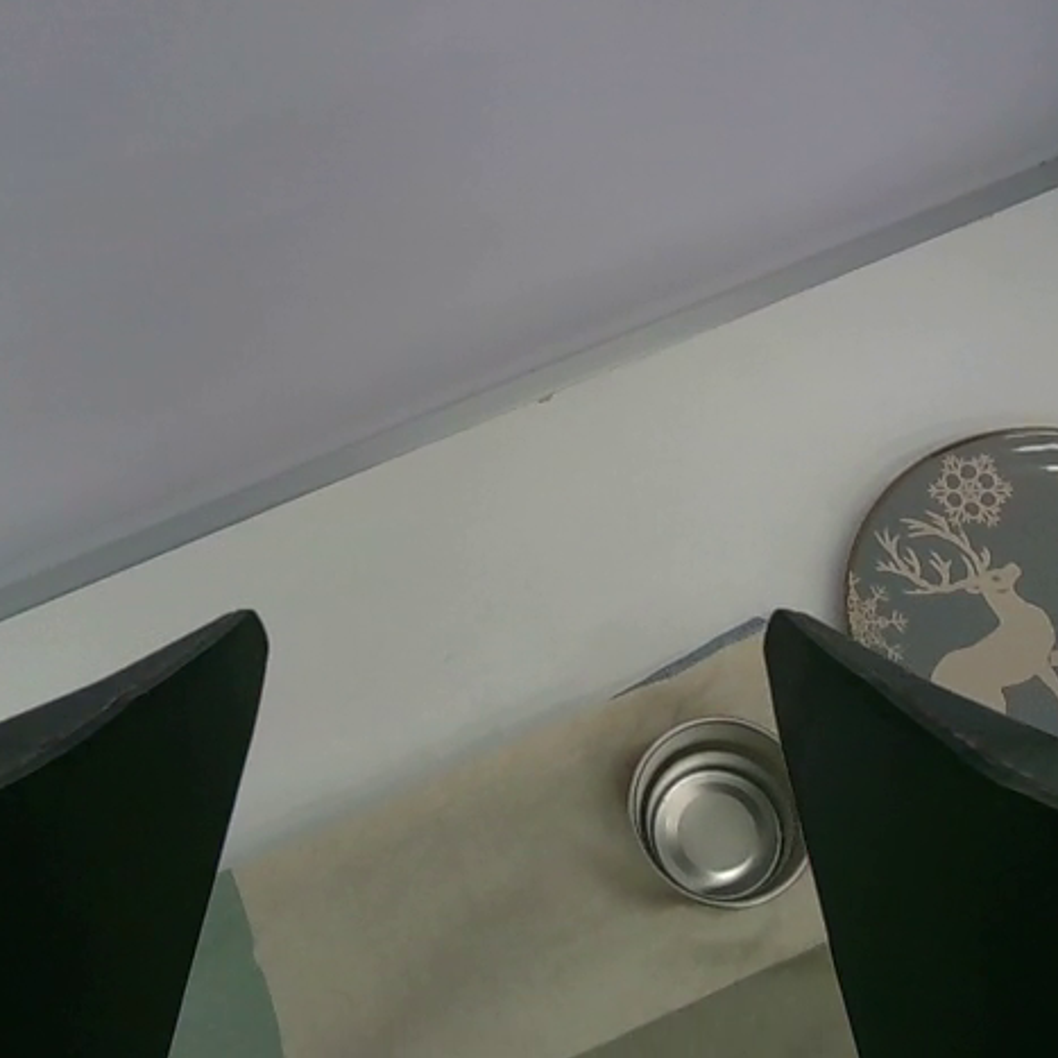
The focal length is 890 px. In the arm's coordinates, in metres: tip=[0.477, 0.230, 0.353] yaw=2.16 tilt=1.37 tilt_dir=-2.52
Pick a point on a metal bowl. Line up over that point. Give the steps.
Metal bowl: pixel (710, 796)
Spot straight below the gripper: (637, 871)
Gap right in the image ≈ 0.038 m
Gap up in the image ≈ 0.032 m
Image right, in the arm's axes = (cos(yaw), sin(yaw)) = (cos(2.16), sin(2.16)) = (-0.556, 0.831)
Image up, in the arm's axes = (-sin(yaw), cos(yaw)) = (-0.831, -0.556)
Move = gap right * image right + gap up * image up = 0.038 * (-0.556, 0.831) + 0.032 * (-0.831, -0.556) = (-0.048, 0.014) m
New position = tip + move = (0.477, 0.230) + (-0.048, 0.014) = (0.429, 0.244) m
Distance to move = sqrt((-0.048)^2 + 0.014^2) = 0.050 m
Lined up to begin with (within 0.02 m)? 0.050 >= 0.02, so no
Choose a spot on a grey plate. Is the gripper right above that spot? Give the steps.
Grey plate: pixel (1043, 569)
Spot straight below the gripper: (637, 871)
Gap right in the image ≈ 0.222 m
Gap up in the image ≈ 0.143 m
Image right, in the arm's axes = (cos(yaw), sin(yaw)) = (cos(2.16), sin(2.16)) = (-0.556, 0.831)
Image up, in the arm's axes = (-sin(yaw), cos(yaw)) = (-0.831, -0.556)
Move = gap right * image right + gap up * image up = 0.222 * (-0.556, 0.831) + 0.143 * (-0.831, -0.556) = (-0.242, 0.105) m
New position = tip + move = (0.477, 0.230) + (-0.242, 0.105) = (0.235, 0.335) m
Distance to move = sqrt((-0.242)^2 + 0.105^2) = 0.264 m
Lined up (within 0.02 m)? 0.264 >= 0.02, so no
